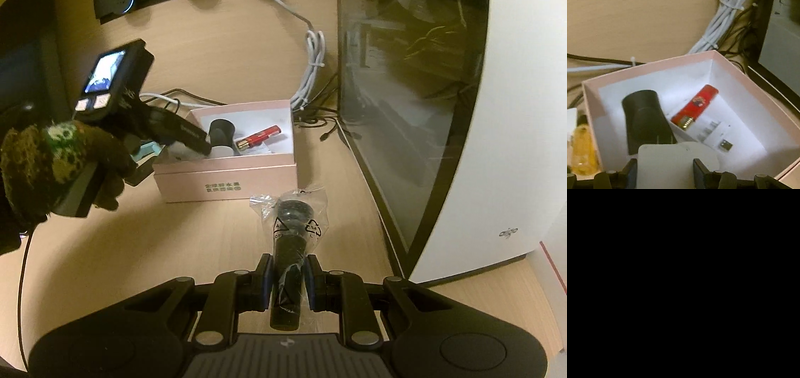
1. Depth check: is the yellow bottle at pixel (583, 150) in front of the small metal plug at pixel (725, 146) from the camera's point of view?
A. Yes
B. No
A
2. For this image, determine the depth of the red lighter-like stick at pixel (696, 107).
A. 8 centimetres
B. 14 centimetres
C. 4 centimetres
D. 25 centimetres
D
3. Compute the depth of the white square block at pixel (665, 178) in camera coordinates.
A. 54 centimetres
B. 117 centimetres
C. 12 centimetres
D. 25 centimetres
C
